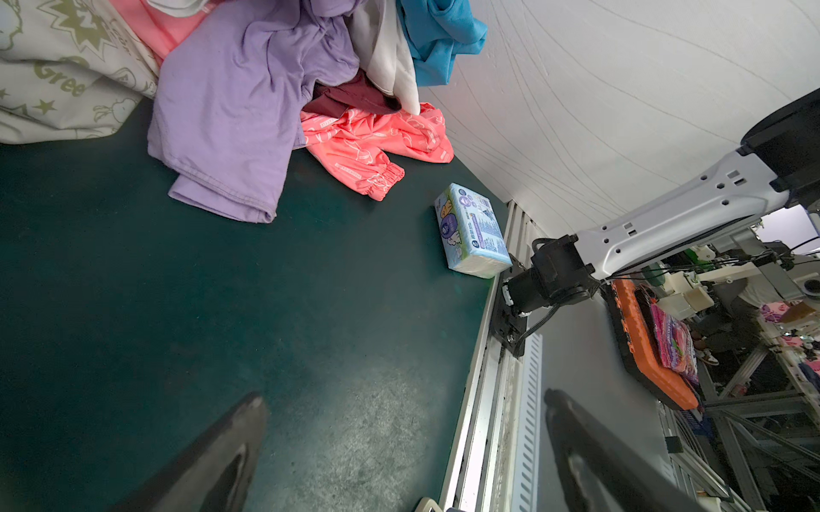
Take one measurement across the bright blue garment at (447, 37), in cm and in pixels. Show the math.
True size ≈ 9.0 cm
Opposite edges: (409, 43), (486, 33)
Apparent size = √((486 - 409)² + (43 - 33)²) = 78 px
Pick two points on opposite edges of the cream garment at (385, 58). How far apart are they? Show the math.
True size ≈ 6.1 cm
Opposite edges: (360, 66), (409, 52)
Apparent size = √((409 - 360)² + (66 - 52)²) = 51 px
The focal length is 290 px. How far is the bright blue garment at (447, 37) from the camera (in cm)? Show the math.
Depth = focal length · true size / apparent size = 290 · 9.0 / 78 = 33.5 cm
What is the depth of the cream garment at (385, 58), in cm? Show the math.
Depth = focal length · true size / apparent size = 290 · 6.1 / 51 = 34.7 cm
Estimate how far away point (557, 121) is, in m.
0.598
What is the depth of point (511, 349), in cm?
45.6
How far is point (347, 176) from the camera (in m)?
0.418
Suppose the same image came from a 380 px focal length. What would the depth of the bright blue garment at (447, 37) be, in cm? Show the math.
Depth = focal length · true size / apparent size = 380 · 9.0 / 78 = 43.8 cm
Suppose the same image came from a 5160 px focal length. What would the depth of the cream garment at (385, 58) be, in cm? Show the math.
Depth = focal length · true size / apparent size = 5160 · 6.1 / 51 = 617.2 cm
